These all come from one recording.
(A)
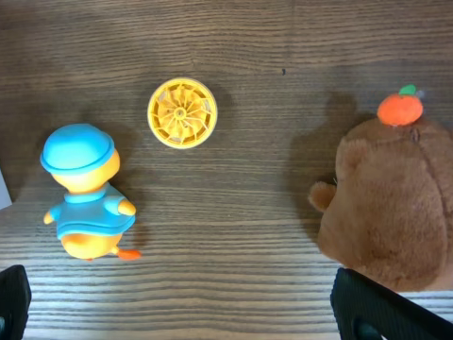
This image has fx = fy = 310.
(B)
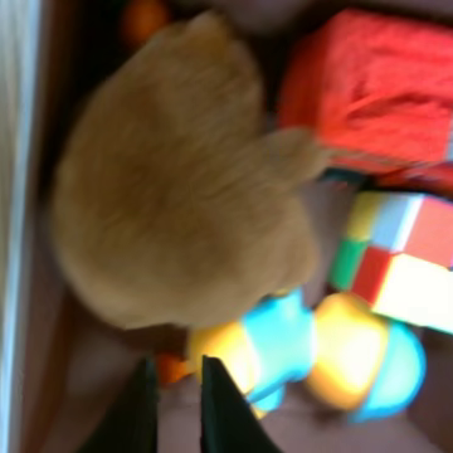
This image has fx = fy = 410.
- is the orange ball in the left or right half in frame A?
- Right.
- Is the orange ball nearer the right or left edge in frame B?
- Left.
